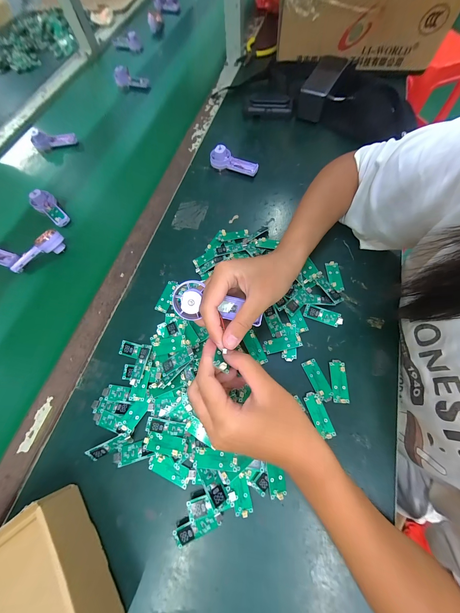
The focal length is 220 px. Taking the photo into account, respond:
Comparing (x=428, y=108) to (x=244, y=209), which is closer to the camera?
(x=244, y=209)

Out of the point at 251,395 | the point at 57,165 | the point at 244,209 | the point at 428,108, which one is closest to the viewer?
the point at 251,395

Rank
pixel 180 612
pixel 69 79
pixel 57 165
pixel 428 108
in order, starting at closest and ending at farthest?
pixel 180 612
pixel 57 165
pixel 69 79
pixel 428 108

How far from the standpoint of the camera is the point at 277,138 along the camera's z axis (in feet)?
1.45

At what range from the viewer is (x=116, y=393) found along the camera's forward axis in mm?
275

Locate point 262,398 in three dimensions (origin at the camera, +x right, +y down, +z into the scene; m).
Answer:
(0.027, 0.076, 0.178)

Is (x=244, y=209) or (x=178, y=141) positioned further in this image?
(x=178, y=141)

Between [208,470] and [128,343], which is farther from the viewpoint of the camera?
[128,343]

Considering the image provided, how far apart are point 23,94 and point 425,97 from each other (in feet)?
5.23

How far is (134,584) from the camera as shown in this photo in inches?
8.56

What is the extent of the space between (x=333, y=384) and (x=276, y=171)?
38.8 centimetres

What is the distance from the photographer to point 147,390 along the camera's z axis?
27.3 centimetres

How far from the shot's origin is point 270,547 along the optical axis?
0.727 feet

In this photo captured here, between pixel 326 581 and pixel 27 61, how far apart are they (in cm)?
117.9

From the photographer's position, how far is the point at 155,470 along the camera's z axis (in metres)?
0.24

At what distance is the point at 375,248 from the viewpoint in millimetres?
340

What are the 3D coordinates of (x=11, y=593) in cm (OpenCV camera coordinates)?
(-21.2, 27.9, 20.9)

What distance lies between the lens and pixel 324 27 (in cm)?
44.4

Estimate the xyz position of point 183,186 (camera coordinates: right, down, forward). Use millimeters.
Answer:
(-88, -226, 405)

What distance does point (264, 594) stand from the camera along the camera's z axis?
208 millimetres

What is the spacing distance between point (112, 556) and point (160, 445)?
0.11 metres

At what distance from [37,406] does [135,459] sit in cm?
14.9

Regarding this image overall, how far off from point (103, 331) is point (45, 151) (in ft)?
1.51
